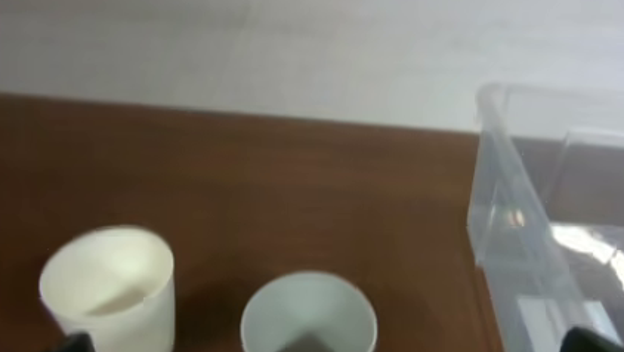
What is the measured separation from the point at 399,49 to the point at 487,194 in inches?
9.83

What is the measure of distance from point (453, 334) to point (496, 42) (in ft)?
1.174

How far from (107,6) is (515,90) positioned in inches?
18.77

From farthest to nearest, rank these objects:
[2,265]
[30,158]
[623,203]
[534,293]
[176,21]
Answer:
[176,21], [30,158], [623,203], [2,265], [534,293]

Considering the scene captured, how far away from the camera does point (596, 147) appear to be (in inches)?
16.75

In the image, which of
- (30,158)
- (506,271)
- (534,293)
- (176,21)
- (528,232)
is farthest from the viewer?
(176,21)

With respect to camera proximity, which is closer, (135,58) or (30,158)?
(30,158)

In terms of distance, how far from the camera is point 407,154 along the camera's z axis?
57.9 centimetres

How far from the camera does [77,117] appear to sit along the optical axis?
62.6cm

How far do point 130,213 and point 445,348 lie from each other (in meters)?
0.317

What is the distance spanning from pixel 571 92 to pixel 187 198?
1.235ft

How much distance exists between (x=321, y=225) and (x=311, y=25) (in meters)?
0.251

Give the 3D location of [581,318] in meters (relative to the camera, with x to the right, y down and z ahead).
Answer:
(0.128, 0.068, 0.219)

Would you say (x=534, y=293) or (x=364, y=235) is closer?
(x=534, y=293)

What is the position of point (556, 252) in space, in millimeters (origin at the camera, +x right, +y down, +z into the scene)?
(133, 41, 253)

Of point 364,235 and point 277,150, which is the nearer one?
point 364,235

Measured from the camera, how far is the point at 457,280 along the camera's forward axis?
0.414 metres

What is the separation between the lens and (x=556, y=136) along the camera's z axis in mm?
427

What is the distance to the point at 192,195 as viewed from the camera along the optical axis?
1.644ft

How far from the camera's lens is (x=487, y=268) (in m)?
0.409

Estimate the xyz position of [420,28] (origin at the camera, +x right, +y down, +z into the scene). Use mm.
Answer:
(128, -172, 561)

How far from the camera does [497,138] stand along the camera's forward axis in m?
0.355

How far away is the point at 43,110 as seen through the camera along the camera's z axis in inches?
25.10
